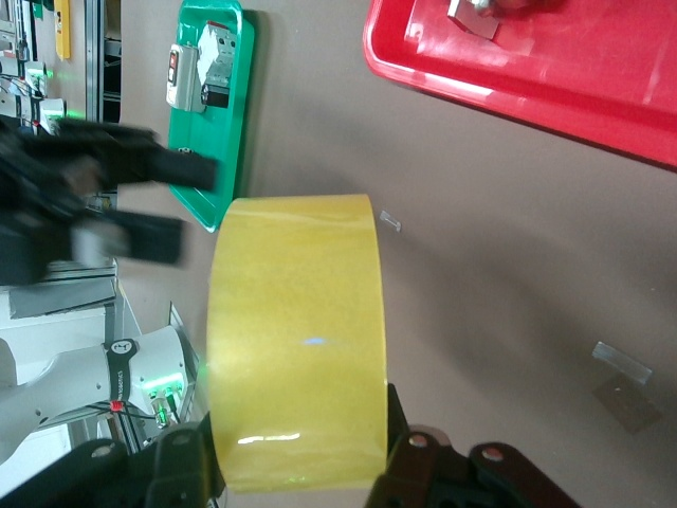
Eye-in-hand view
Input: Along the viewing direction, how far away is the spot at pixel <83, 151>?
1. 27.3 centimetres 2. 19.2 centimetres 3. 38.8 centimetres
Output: 1
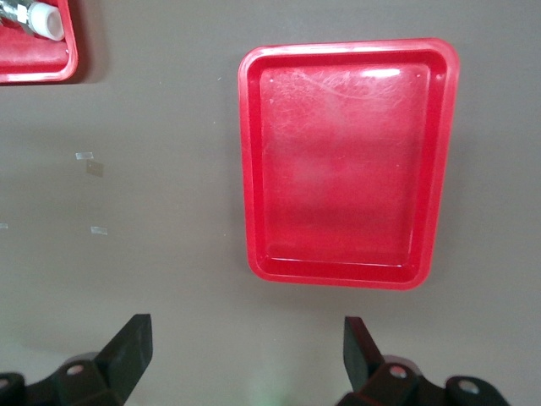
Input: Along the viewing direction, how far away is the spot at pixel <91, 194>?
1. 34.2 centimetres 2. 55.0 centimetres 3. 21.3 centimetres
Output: 2
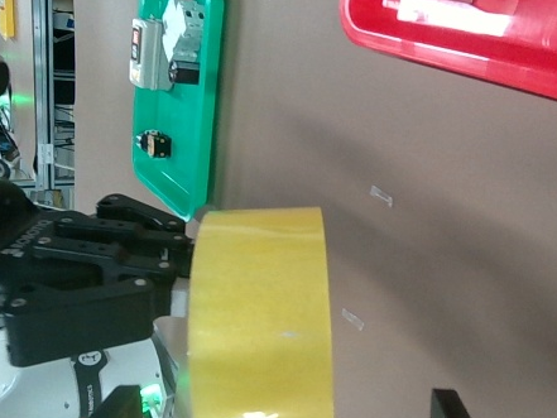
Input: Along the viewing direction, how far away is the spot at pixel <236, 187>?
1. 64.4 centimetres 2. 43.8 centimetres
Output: 1
